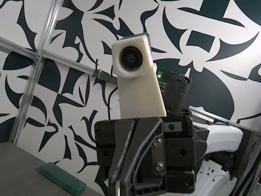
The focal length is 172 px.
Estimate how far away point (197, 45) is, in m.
0.706
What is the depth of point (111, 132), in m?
0.178
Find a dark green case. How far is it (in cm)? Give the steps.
Location: (62, 178)
Endpoints: (41, 165), (83, 192)
Span in the image = √((83 − 41)² + (192 − 165)²) = 50 px
Real span ≈ 19.9 cm
Distance = focal length × real span / span in the image = 172 × 19.9 / 50 = 68.5 cm
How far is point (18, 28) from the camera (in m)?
0.717
